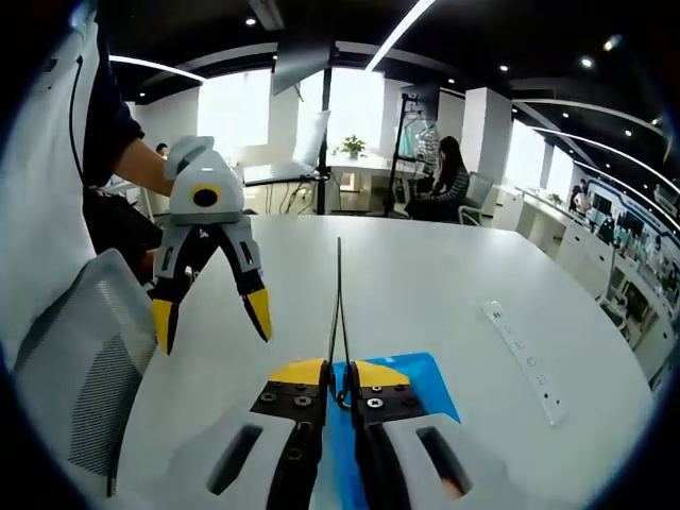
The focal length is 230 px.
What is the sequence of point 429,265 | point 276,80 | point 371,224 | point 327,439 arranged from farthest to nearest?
point 276,80 > point 371,224 > point 429,265 > point 327,439

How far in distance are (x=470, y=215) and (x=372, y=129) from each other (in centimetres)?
266.8

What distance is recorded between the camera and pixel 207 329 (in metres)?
0.288

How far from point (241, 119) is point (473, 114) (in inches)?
171.14

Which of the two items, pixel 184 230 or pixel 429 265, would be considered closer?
pixel 184 230

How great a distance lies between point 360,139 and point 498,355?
3.204 m

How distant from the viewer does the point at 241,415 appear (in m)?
0.052

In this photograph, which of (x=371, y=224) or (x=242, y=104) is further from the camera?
(x=242, y=104)

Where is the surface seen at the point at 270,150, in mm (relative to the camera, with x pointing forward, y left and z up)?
(3817, 1368, 2106)

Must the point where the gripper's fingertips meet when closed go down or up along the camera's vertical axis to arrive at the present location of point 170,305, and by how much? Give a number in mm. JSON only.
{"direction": "up", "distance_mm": 21}

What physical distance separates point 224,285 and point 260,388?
22.8 cm

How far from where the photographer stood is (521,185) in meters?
3.387

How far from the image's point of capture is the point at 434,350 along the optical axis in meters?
0.292

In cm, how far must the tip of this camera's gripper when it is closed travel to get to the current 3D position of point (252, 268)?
13.3

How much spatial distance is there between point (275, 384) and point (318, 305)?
289 millimetres

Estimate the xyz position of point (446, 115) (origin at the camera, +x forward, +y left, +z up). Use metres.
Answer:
(3.313, -2.022, 2.772)

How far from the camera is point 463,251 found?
585mm

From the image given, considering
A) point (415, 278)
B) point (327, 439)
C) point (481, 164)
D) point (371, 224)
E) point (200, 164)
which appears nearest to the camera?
point (200, 164)

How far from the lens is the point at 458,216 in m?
1.848

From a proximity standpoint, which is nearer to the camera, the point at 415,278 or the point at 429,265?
the point at 415,278

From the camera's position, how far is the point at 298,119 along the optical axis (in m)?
3.556

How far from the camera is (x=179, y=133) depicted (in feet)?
10.000

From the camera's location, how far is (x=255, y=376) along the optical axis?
0.238m

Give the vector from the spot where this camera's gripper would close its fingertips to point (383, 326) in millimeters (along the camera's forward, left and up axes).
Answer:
(207, -60, -42)

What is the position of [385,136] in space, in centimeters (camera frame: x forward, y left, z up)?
(362.2, -80.0, 225.3)

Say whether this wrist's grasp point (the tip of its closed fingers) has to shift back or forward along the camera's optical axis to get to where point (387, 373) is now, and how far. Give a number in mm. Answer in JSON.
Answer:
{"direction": "back", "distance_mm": 35}

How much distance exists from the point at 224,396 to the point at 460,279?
49.4cm
